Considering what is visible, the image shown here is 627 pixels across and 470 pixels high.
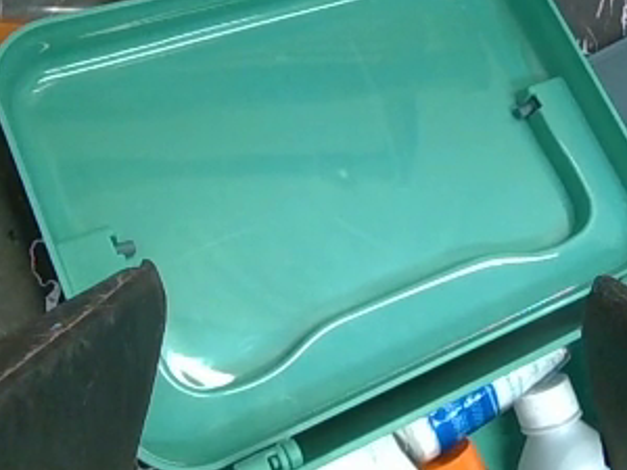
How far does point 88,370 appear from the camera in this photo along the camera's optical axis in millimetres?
117

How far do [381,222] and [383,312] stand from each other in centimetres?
3.5

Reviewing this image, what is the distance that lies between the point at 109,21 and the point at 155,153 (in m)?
0.048

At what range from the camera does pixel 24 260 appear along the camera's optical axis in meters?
0.347

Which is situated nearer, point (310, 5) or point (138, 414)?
point (138, 414)

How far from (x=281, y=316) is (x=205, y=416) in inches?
1.64

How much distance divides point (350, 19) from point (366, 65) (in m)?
0.021

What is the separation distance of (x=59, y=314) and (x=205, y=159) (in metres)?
0.176

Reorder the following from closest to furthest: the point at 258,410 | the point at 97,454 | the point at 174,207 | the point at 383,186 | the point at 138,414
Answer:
the point at 97,454
the point at 138,414
the point at 258,410
the point at 174,207
the point at 383,186

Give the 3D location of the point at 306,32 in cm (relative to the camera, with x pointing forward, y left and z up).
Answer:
(31.8, 0.3, 7.9)

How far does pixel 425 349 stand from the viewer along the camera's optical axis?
27.8cm

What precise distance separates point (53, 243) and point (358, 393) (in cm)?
10.8

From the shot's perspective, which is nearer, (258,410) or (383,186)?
(258,410)

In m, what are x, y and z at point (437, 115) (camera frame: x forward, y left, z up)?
(0.322, -0.050, 0.048)

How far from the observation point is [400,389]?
275 mm

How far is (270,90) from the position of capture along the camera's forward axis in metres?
0.307

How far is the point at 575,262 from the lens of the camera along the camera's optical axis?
0.998 feet

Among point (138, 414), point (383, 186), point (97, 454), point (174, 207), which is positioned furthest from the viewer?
point (383, 186)

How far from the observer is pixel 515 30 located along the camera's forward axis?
341 millimetres

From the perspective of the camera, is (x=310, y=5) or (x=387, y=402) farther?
(x=310, y=5)

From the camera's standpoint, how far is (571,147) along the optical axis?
0.320 meters

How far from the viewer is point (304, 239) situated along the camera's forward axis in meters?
0.293

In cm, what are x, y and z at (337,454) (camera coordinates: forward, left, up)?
(25.1, -0.8, -6.6)
